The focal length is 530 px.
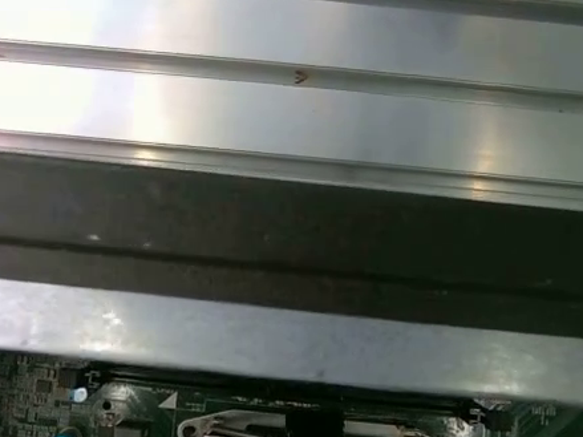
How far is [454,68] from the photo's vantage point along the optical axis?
236mm

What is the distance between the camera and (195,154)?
0.749 ft

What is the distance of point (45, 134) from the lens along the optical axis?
0.22 m

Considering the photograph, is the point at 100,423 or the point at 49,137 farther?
the point at 49,137

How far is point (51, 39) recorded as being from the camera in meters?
0.23

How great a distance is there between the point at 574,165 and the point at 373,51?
0.329 feet

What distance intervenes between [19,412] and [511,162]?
223mm

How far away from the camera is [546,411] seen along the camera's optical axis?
7.73 inches

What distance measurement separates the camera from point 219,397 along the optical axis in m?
0.19

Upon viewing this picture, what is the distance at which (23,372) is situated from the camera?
0.19 meters

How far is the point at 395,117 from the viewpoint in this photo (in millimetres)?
233

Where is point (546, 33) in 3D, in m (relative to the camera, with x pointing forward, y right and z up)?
(0.239, 0.115, 0.083)

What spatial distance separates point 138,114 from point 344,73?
0.302 ft

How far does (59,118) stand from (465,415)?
0.663 feet

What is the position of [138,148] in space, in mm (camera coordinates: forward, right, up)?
(226, -66, 30)

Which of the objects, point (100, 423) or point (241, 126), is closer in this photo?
point (100, 423)

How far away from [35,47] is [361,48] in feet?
0.47

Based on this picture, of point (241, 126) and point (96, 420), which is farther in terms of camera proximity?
point (241, 126)

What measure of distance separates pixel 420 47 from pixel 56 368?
201 mm

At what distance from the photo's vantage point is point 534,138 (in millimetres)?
233

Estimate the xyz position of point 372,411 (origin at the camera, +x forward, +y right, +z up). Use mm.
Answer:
(194, 30, -71)
